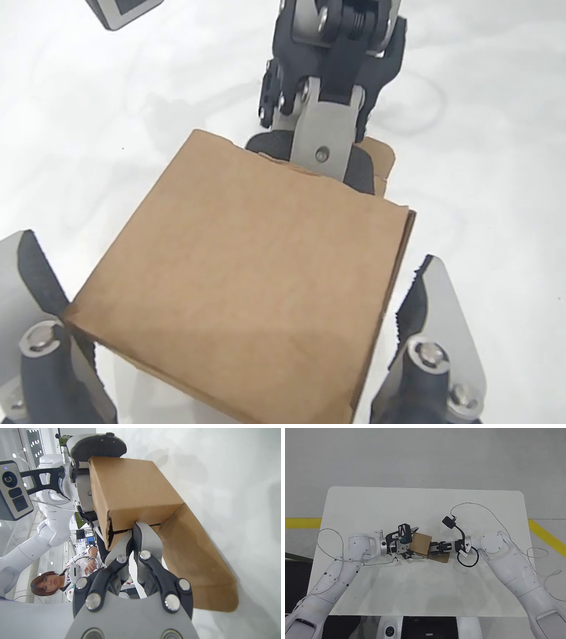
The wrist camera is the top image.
Could you tell me the width of the carton @ (249, 282) (mm)?
=> 82
